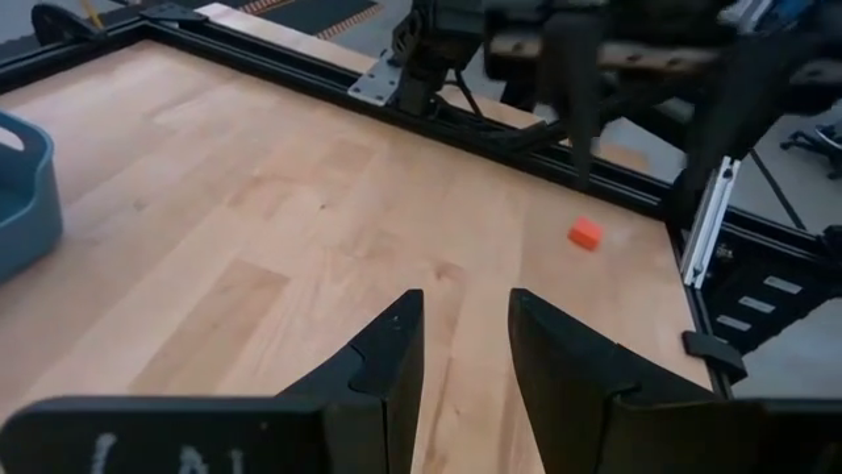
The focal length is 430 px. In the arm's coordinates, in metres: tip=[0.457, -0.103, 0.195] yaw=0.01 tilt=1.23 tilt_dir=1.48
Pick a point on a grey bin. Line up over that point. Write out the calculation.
Grey bin: at (30, 204)
Where the gripper would land: below the picture
Gap right in the picture ≈ -0.234 m
Gap up in the picture ≈ 0.147 m
Picture right, in the arm's axes = (cos(yaw), sin(yaw)) = (cos(0.01), sin(0.01)) = (1.000, 0.010)
Picture up, in the arm's axes = (-sin(yaw), cos(yaw)) = (-0.010, 1.000)
Move = gap right · picture right + gap up · picture up = -0.234 · (1.000, 0.010) + 0.147 · (-0.010, 1.000) = (-0.235, 0.145) m
Target = tip + move = (0.457, -0.103) + (-0.235, 0.145) = (0.222, 0.042) m
Distance to move = √((-0.235)² + 0.145²) = 0.276 m
Already lined up (within 0.02 m)? 0.276 ≥ 0.02, so no
